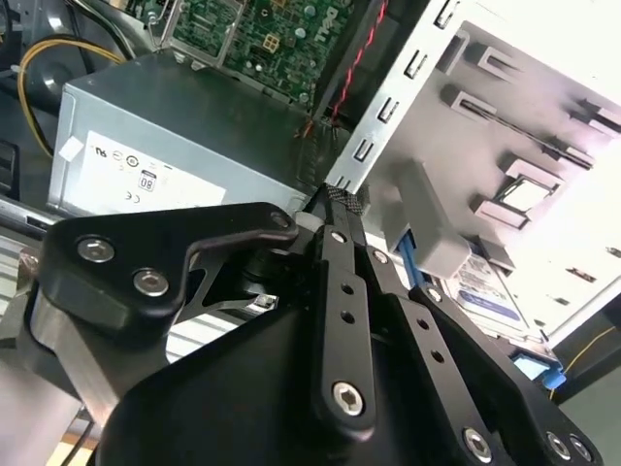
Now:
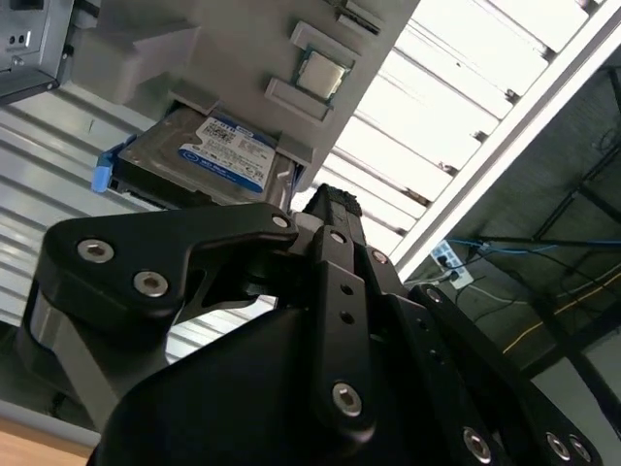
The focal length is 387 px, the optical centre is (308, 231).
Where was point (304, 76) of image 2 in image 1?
[510, 195]
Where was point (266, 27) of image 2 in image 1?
[482, 161]
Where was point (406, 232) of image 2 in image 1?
[568, 303]
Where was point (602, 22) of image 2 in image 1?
out of view
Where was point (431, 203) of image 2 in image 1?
[596, 280]
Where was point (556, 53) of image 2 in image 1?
out of view
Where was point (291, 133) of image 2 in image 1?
[487, 237]
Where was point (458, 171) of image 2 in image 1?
out of view
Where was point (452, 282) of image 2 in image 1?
hidden
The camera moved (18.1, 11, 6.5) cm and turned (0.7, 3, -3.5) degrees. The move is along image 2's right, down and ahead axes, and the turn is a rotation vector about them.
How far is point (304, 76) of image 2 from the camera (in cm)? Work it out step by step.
Match in image 1: (510, 195)
Lens distortion: small
Corrected for the turn = (510, 195) rotated by (-0.7, -3, 3.5) degrees = (486, 212)
Parallax in x = 486 - 304 = 182 px
Pixels from centre = 486 - 308 = 178 px
Depth = (focal length × move right - pixels from centre × move ahead) / parallax = (387 × 18.1 - 178 × 6.5) / 182 = (7004.7 - 1157) / 182 = 5847.7 / 182 = 32.1 cm
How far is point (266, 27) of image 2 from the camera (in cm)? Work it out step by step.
Match in image 1: (482, 161)
Lens distortion: small
Corrected for the turn = (482, 161) rotated by (-0.7, -3, 3.5) degrees = (462, 177)
Parallax in x = 462 - 266 = 196 px
Pixels from centre = 462 - 308 = 154 px
Depth = (focal length × move right - pixels from centre × move ahead) / parallax = (387 × 18.1 - 154 × 6.5) / 196 = (7004.7 - 1001) / 196 = 6003.7 / 196 = 30.6 cm
